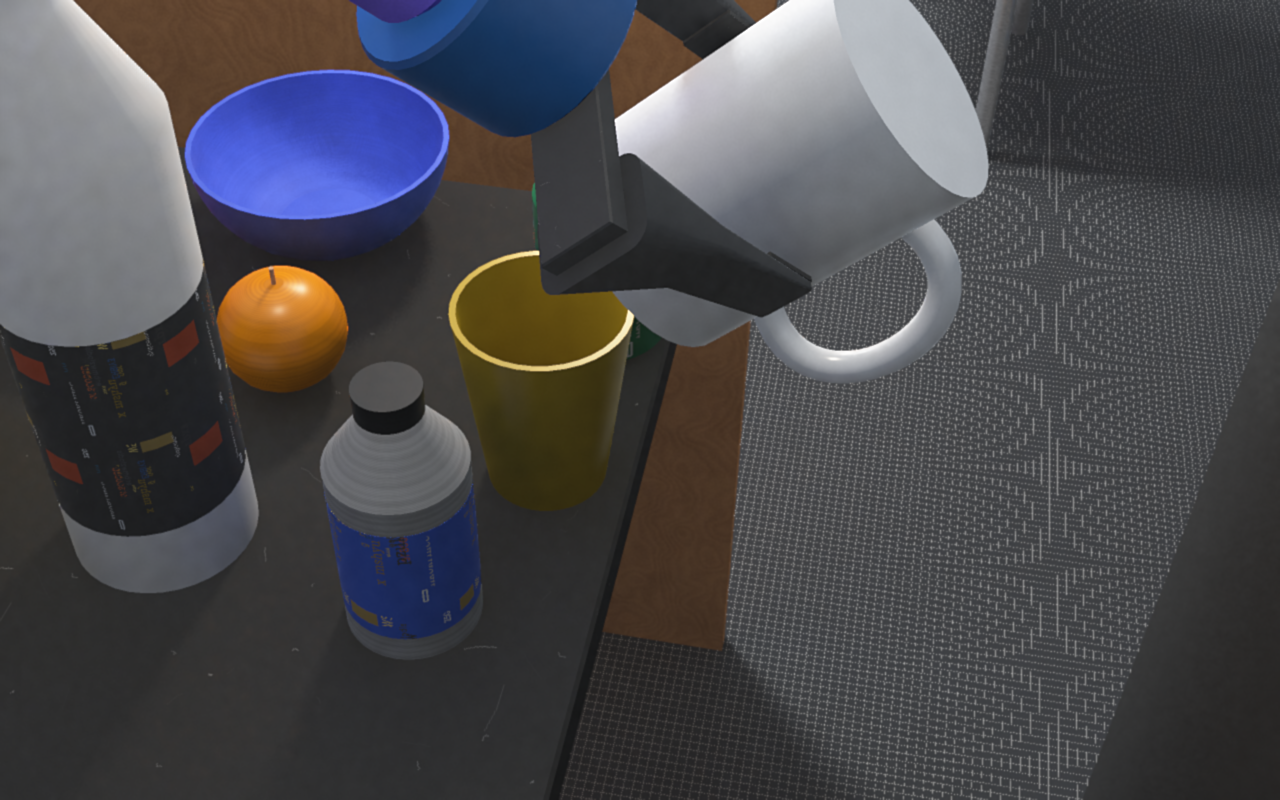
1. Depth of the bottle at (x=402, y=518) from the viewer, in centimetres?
65.0 centimetres.
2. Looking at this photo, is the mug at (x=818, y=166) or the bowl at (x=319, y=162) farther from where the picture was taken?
The bowl.
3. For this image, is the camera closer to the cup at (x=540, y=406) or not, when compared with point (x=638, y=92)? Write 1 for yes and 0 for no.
1
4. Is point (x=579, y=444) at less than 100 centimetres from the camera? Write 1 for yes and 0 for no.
1
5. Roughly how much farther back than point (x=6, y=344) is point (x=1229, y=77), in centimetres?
187.9 centimetres.
